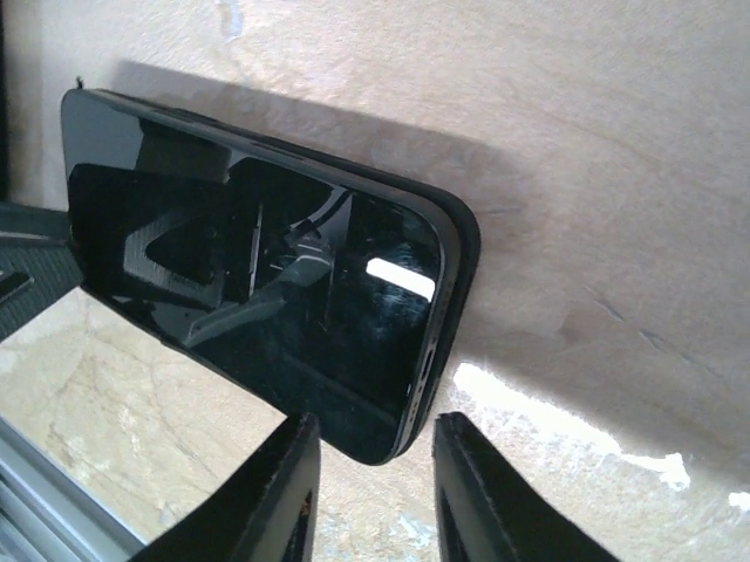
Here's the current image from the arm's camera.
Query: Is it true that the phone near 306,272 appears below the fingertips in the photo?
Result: no
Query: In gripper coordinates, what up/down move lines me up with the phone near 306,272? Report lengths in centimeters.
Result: 2.4 cm up
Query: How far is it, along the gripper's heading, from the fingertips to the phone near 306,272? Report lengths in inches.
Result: 1.2 in
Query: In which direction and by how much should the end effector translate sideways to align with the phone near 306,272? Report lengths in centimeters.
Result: 1.8 cm to the left
